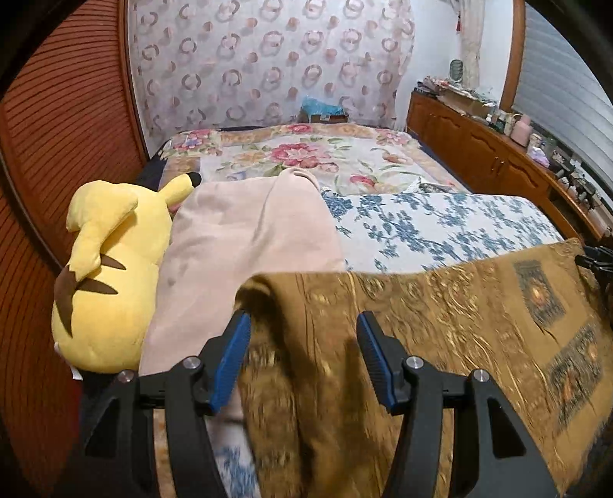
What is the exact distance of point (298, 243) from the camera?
198 mm

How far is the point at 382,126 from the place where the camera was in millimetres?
1896

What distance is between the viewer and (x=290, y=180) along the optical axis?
25.4 centimetres

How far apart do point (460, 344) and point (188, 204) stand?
30.2cm

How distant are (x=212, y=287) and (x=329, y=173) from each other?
0.774 meters

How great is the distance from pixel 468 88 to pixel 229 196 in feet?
7.030

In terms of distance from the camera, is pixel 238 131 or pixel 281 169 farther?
pixel 238 131

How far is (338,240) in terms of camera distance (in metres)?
0.212

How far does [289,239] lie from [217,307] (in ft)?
0.267

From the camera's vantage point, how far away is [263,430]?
0.106 metres

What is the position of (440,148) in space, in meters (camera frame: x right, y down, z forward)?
(1.097, -0.831, 1.613)

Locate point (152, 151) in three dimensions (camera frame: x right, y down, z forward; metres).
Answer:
(-1.322, -0.858, 1.620)

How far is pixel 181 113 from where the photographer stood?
4.855 feet

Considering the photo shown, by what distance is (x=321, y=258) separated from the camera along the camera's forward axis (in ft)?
0.630

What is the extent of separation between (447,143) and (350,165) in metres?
1.206

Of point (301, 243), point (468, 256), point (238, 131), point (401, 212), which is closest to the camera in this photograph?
point (301, 243)

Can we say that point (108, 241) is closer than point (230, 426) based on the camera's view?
No

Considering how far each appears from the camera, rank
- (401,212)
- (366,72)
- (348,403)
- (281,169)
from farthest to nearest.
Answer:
(366,72) > (281,169) > (401,212) > (348,403)

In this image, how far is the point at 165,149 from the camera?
93.4 centimetres

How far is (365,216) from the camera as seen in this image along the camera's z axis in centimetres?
26.6

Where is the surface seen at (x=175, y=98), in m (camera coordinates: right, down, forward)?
(-1.009, -1.183, 1.377)

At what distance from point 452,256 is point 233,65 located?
1897 mm

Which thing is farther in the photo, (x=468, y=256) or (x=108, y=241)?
(x=108, y=241)
